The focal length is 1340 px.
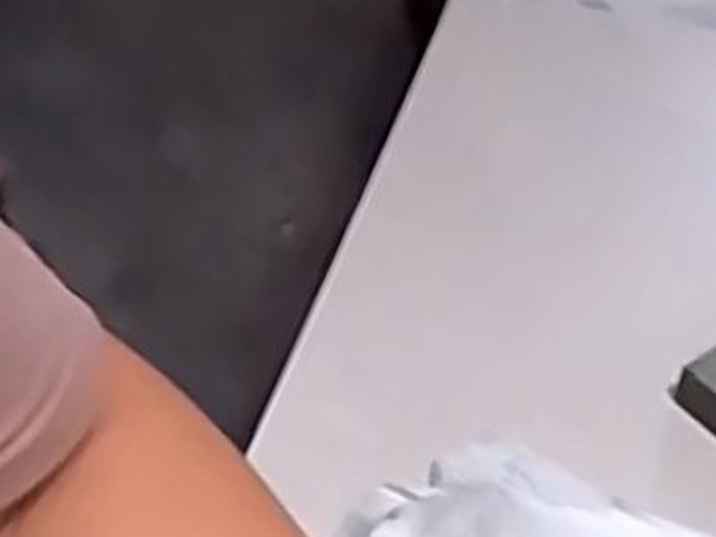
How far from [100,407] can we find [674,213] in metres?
0.582

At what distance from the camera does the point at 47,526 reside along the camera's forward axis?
30.8 cm

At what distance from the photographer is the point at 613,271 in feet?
2.925

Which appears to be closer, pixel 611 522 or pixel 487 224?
pixel 611 522

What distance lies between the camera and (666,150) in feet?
2.694

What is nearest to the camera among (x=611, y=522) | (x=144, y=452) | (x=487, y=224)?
(x=144, y=452)

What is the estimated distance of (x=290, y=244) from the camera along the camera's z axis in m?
2.034

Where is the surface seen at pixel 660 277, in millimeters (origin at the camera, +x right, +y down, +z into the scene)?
(197, 6, 863)

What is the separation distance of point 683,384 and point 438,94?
0.413 metres

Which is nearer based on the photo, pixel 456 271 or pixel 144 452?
pixel 144 452

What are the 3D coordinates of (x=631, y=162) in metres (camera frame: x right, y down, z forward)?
(0.174, -0.068, 0.846)

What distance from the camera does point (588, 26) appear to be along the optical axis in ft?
2.780

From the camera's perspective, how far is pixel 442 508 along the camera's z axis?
1.553 ft

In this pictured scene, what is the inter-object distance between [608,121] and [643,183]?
46 millimetres

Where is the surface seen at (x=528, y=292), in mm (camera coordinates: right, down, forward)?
(121, 17, 947)

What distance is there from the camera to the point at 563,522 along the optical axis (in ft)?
1.518

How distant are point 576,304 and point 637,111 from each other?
0.512ft

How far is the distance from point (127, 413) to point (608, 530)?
207mm

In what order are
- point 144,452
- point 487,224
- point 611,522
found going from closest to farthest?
1. point 144,452
2. point 611,522
3. point 487,224

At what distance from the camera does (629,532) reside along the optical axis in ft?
1.504

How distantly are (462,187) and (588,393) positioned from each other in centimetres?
17.1

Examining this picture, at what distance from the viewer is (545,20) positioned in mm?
871
